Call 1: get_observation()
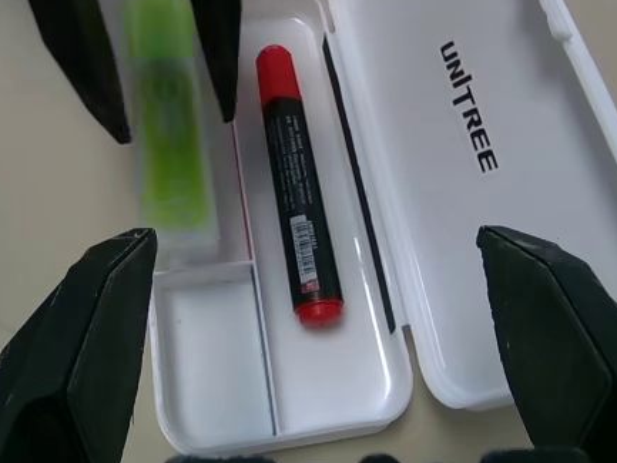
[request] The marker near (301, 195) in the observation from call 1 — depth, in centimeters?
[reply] 21.3cm
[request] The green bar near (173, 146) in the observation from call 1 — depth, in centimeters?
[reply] 19.7cm
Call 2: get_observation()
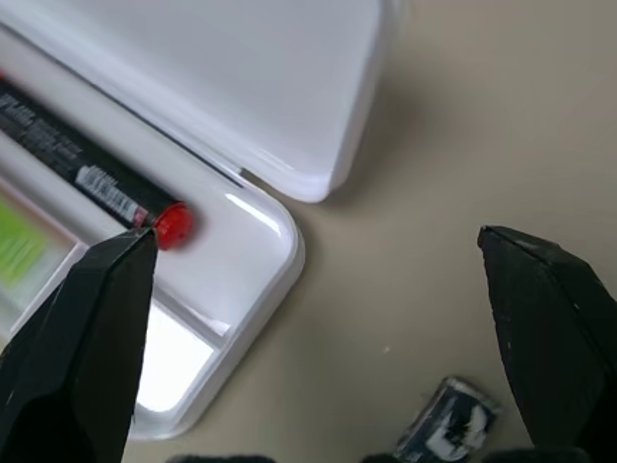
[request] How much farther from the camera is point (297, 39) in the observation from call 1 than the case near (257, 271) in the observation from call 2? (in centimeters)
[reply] 7.7cm
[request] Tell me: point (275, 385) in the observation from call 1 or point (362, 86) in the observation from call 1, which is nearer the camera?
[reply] point (275, 385) in the observation from call 1
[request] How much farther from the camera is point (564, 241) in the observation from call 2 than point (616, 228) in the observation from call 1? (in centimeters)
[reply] 3.7cm
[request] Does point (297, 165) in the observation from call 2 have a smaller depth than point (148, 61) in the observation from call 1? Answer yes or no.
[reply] yes
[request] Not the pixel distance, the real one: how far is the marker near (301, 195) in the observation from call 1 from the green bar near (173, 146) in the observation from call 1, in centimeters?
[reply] 5.1cm
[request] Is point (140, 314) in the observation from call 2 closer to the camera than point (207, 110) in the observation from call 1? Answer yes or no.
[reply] yes
